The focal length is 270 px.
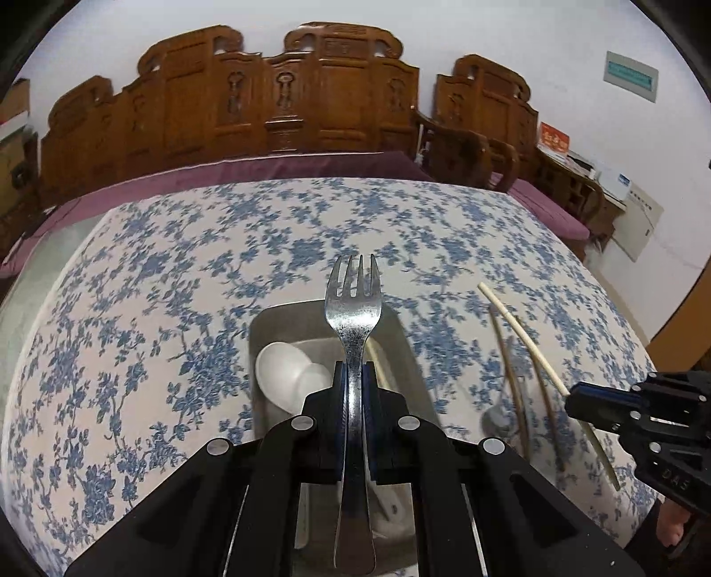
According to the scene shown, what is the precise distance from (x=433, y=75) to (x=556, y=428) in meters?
1.44

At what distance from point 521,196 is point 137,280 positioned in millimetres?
1266

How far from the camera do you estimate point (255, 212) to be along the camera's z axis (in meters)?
0.42

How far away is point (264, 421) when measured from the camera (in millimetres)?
188

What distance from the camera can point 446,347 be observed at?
27.4cm

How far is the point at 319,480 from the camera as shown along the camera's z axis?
66mm

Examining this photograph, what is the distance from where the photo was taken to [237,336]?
25.5 centimetres

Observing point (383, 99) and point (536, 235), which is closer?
point (536, 235)

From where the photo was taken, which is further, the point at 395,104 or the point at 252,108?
the point at 395,104

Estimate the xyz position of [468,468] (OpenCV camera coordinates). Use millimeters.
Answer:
(33, 48, 63)

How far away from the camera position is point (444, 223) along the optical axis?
0.46 m

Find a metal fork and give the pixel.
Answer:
(354, 306)

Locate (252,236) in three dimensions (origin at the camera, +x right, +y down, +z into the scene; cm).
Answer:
(-15.1, -9.7, 37.5)

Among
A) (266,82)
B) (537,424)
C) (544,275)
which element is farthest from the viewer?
(266,82)

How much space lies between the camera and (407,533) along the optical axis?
146 mm

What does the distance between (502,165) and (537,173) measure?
0.70m

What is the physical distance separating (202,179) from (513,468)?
105.1cm

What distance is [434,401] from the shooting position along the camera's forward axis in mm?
230
